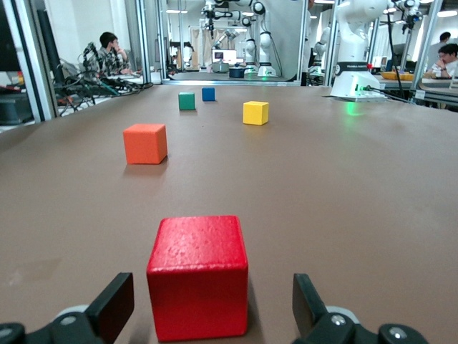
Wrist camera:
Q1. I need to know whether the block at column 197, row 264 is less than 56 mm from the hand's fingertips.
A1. Yes.

